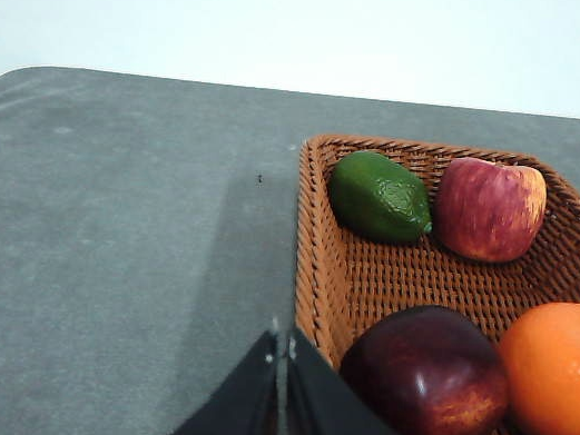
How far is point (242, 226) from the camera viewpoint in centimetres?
40.0

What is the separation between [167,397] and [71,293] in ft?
0.340

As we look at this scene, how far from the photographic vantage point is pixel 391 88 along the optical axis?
28.28 inches

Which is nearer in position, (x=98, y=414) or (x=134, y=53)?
(x=98, y=414)

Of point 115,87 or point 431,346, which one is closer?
point 431,346

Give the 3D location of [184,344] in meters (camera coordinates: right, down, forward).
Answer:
(-0.060, 0.072, 0.286)

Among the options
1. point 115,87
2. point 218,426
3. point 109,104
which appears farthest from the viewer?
point 115,87

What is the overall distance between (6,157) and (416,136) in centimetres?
44.0

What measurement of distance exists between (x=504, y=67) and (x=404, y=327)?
60.3 centimetres

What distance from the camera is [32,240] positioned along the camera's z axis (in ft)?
1.165

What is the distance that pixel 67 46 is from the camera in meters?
0.694

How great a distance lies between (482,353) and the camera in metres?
0.208

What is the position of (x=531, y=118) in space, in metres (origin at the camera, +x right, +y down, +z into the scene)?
(0.340, -0.140, 0.720)

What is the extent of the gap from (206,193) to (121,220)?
8.0cm

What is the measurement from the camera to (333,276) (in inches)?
11.40

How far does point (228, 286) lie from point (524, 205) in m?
0.199

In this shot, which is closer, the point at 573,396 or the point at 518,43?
the point at 573,396

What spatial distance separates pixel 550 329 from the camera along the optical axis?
226mm

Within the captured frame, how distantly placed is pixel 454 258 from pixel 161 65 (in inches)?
20.13

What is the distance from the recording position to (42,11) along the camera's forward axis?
0.672m

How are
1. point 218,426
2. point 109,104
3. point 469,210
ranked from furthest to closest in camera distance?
point 109,104, point 469,210, point 218,426

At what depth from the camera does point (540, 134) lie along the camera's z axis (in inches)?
26.25

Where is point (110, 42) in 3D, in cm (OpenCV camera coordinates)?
(-24.3, -23.7, 69.0)
